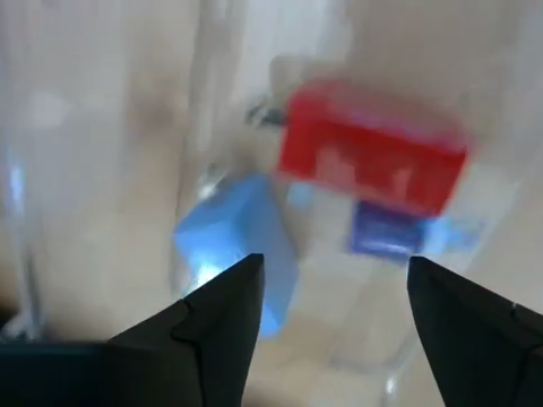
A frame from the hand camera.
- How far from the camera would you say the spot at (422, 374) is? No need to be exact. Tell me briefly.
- 0.21 metres from the camera.
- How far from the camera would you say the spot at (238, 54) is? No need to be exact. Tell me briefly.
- 0.15 metres from the camera.
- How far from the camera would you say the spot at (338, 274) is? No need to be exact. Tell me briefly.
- 0.19 metres from the camera.
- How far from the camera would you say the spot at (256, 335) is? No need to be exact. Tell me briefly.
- 0.10 metres from the camera.
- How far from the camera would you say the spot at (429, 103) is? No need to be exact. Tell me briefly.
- 0.14 metres from the camera.
